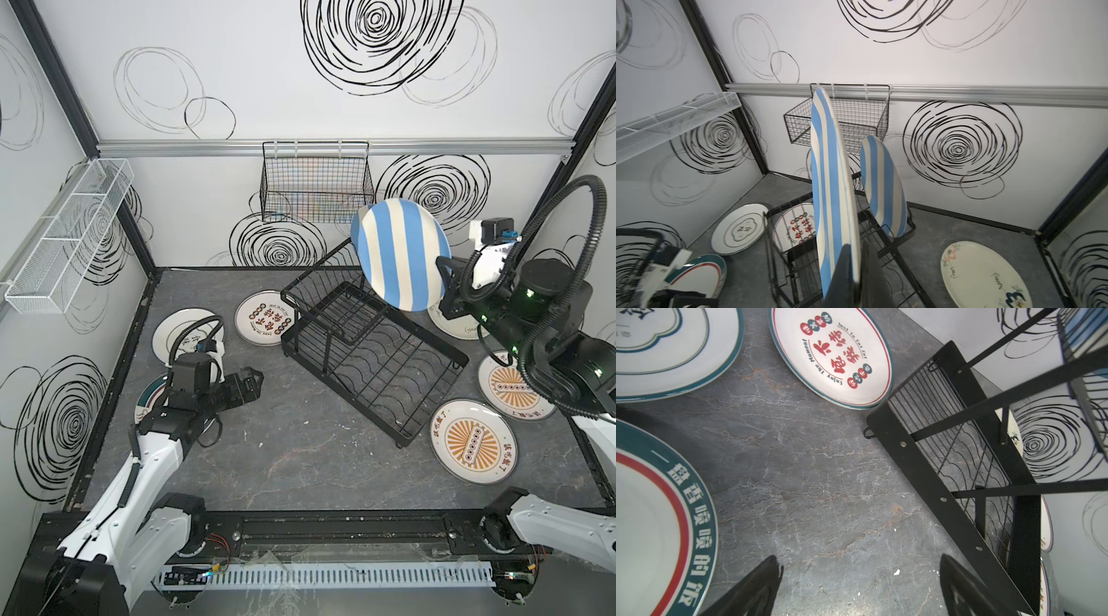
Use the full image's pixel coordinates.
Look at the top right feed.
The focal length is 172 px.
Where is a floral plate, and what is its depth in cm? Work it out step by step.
Location: (983, 275)
Endpoints: (941, 274), (1018, 274)
Size in the image = 1018 - 941 = 77 px
Real size ~ 19.9 cm
Depth = focal length * real size / size in the image = 172 * 19.9 / 77 = 44.5 cm
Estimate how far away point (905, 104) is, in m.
0.527
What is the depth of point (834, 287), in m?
0.061
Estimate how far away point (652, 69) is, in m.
0.524
